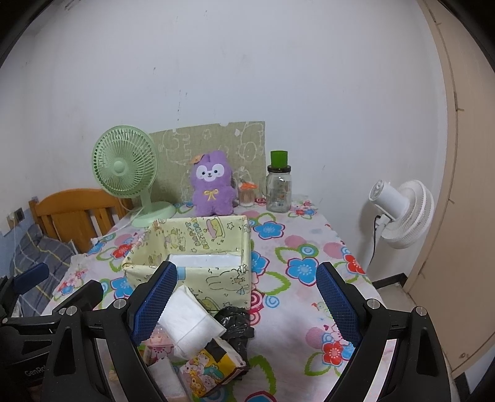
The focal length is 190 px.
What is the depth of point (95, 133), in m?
0.568
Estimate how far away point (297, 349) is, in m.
0.205
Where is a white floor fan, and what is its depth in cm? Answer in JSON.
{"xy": [408, 205], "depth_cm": 51.7}
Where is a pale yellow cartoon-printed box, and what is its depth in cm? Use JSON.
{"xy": [212, 242], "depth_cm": 38.3}
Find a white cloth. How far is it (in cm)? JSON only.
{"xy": [188, 324], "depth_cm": 20.3}
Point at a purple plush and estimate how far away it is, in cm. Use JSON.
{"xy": [213, 194], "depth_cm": 56.9}
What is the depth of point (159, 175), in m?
0.670
